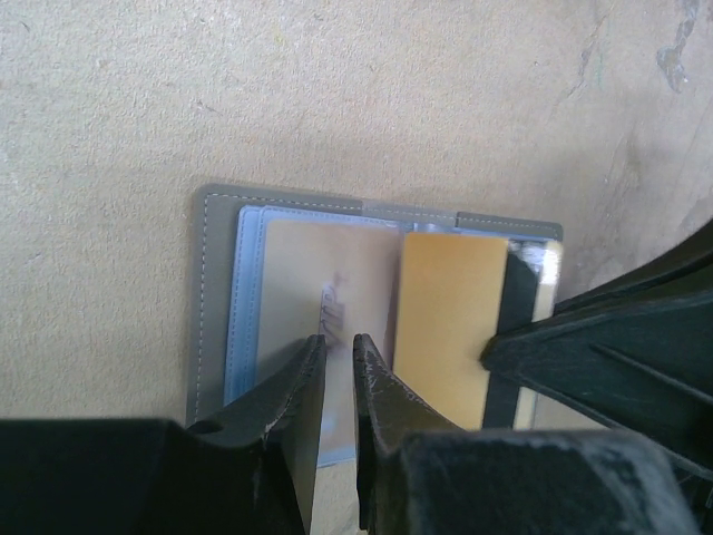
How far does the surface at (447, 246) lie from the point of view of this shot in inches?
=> About 6.1 inches.
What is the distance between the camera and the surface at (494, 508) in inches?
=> About 1.2 inches.
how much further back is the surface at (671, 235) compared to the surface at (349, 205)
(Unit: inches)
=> About 4.7 inches.
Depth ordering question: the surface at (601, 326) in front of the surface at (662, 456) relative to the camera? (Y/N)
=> N.
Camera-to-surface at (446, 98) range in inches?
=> About 6.9 inches.
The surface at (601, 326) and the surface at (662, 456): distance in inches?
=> About 4.9 inches.
